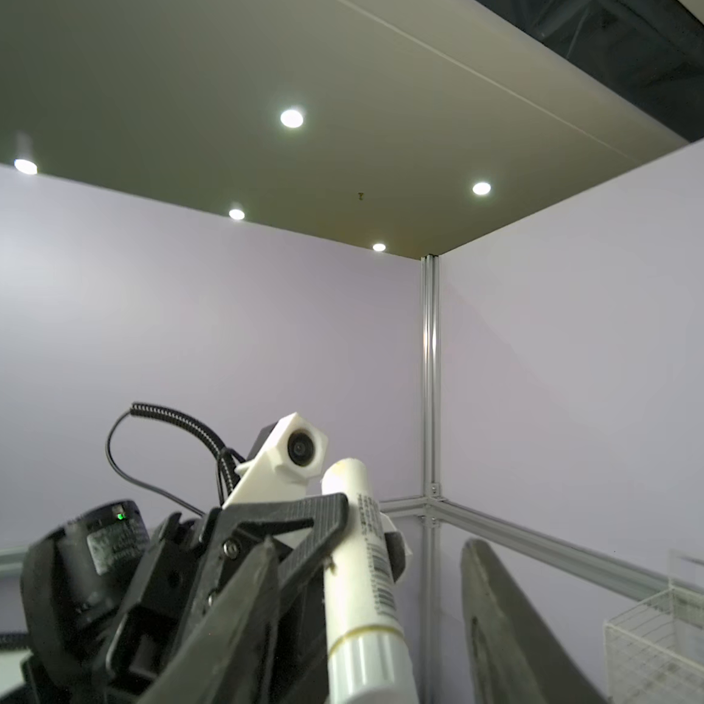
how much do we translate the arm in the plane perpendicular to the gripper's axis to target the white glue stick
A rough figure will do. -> The sideways and vertical offset from the gripper's axis to the white glue stick is 0 centimetres to the right and 4 centimetres down.
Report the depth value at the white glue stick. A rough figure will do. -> From the lens, the white glue stick is about 11 centimetres away.
